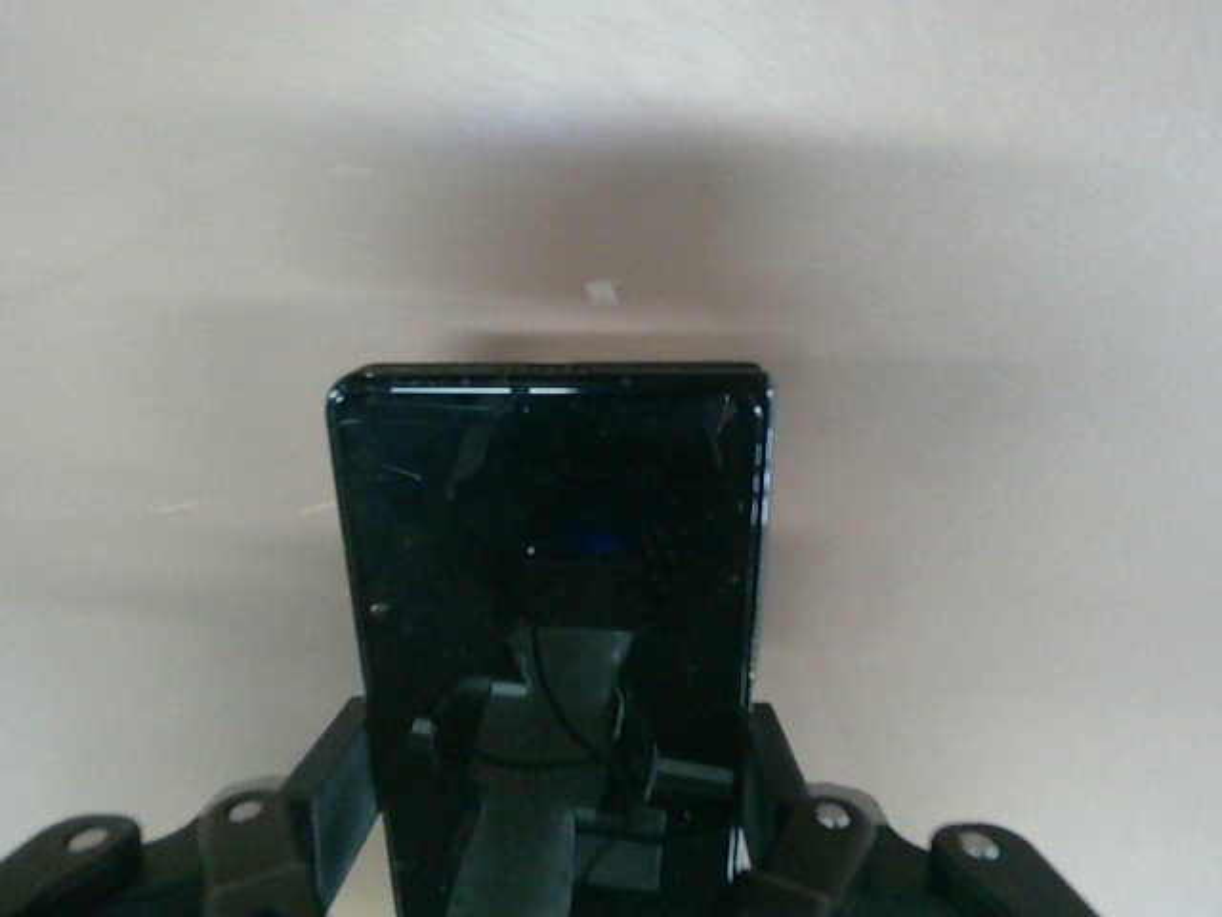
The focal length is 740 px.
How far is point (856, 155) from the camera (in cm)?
15.0
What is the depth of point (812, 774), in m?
0.220
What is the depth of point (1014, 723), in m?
0.210
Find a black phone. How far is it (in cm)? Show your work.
Position in the image: (554, 524)
Edges: (359, 639), (755, 639)
Apparent span = 755 − 359 = 396 px
Physical span ≈ 6.8 cm
Depth = focal length × physical span ÷ apparent span = 740 × 6.8 ÷ 396 = 12.7 cm
